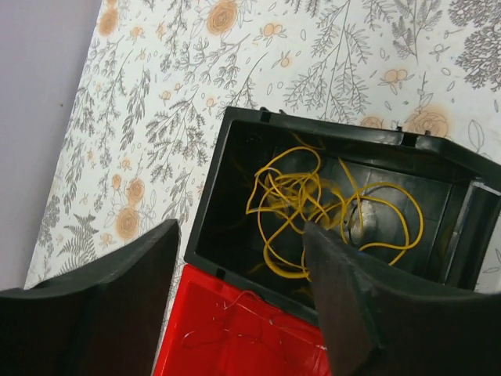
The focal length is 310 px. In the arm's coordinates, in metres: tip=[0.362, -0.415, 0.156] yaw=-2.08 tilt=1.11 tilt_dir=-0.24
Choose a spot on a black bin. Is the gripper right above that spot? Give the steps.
Black bin: pixel (455, 183)
Where the gripper would land: (315, 234)
Error right in the picture: about 0.102 m
Error up in the picture: about 0.034 m
Picture right, in the arm's axes = (cos(yaw), sin(yaw)) = (cos(-2.08), sin(-2.08)) = (-0.487, -0.873)
Picture up, in the arm's axes = (-sin(yaw), cos(yaw)) = (0.873, -0.487)
Move = error right * picture right + error up * picture up = 0.102 * (-0.487, -0.873) + 0.034 * (0.873, -0.487) = (-0.020, -0.106) m
New position = tip + move = (0.362, -0.415) + (-0.020, -0.106) = (0.342, -0.521) m
Length of the move = sqrt((-0.020)^2 + (-0.106)^2) = 0.108 m
Lined up (within 0.02 m)? 0.108 >= 0.02, so no
